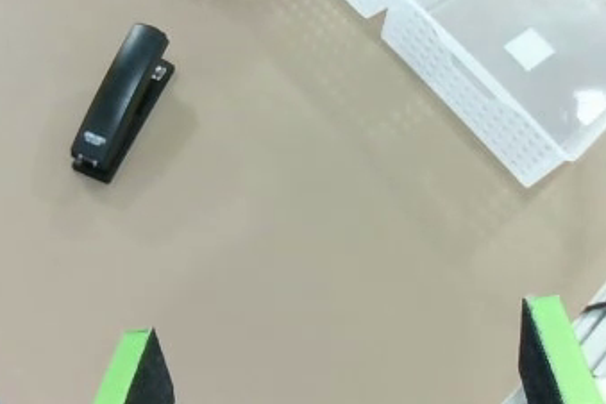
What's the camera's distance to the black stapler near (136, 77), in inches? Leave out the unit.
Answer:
18.4
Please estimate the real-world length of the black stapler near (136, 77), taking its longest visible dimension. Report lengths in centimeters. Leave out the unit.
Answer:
11.9
